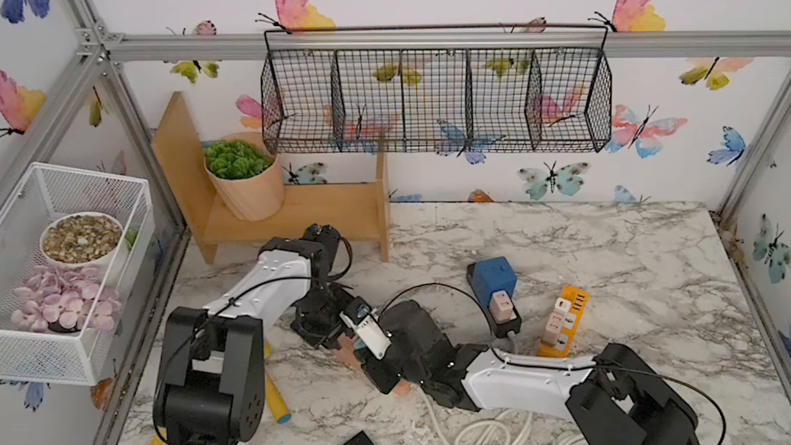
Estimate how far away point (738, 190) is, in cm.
118.8
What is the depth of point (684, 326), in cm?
105.4
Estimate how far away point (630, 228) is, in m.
1.21
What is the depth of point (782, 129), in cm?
106.5
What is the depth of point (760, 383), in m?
0.98
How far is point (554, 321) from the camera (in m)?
0.97
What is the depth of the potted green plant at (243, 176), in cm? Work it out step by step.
Real size ≈ 16.6 cm
Edges: (243, 131), (243, 220)
Size in the image = 220 - 131 = 89 px
Focal length ≈ 580 px
Distance from the camera = focal length * real size / size in the image = 580 * 16.6 / 89 = 108.2 cm
